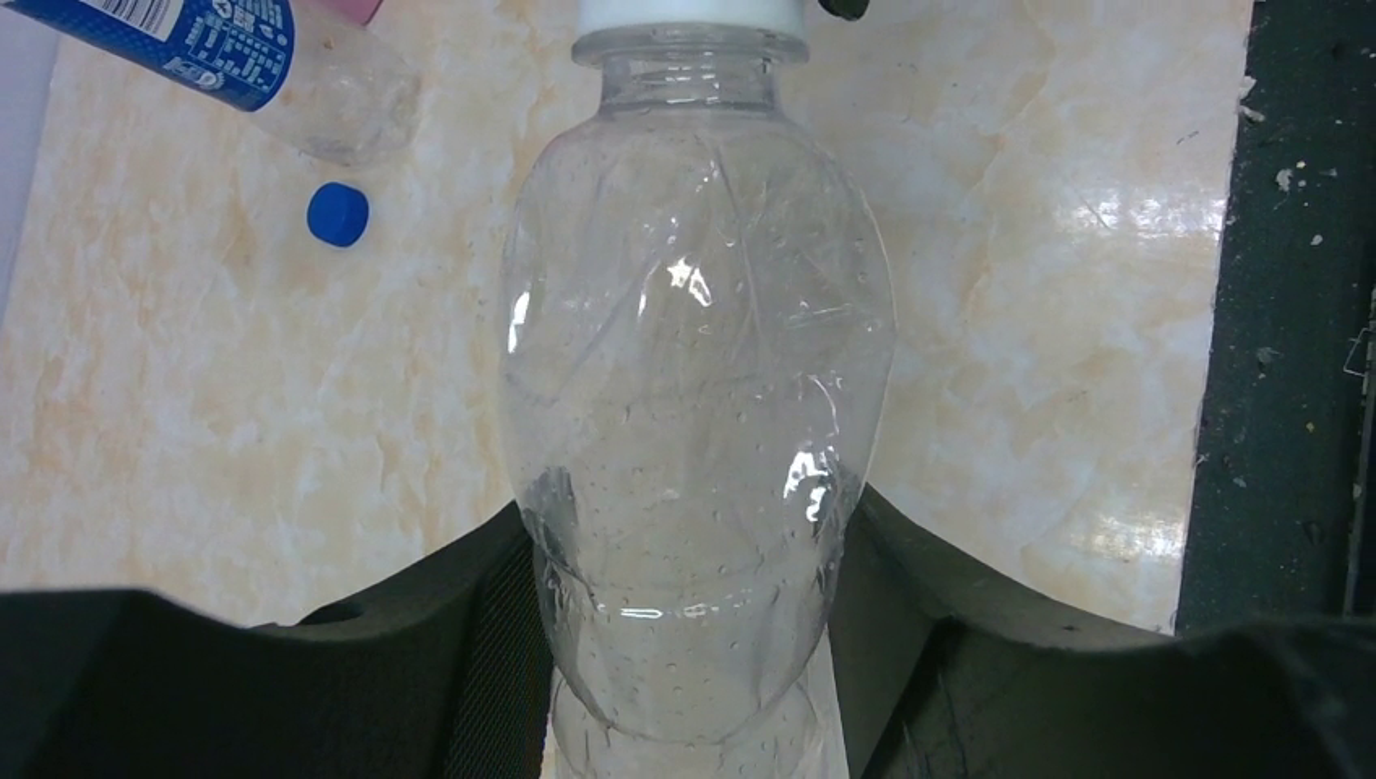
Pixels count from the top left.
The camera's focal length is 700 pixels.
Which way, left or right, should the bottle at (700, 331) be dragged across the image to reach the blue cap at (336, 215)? Left.
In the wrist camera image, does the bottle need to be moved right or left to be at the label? Left.
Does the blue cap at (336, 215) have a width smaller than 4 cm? Yes.
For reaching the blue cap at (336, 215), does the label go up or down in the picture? Down.
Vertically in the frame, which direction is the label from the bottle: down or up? Up.
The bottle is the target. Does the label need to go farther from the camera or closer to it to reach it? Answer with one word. Closer.
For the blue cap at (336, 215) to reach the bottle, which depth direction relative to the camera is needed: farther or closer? Closer.
